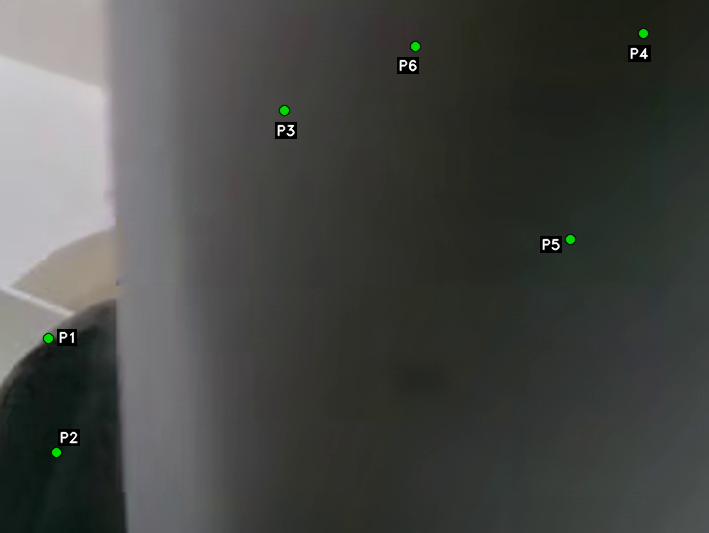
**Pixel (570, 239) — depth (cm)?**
4.7 centimeters.

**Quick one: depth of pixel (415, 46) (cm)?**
4.3 centimeters.

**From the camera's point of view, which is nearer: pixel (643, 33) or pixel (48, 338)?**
Pixel (643, 33).

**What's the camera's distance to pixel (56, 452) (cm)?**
5.8 centimeters.

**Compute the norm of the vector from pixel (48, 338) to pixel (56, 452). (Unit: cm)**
1.1 centimeters.

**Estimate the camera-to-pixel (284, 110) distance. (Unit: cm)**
4.8 centimeters.

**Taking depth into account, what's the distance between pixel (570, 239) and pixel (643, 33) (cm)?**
1.1 centimeters.

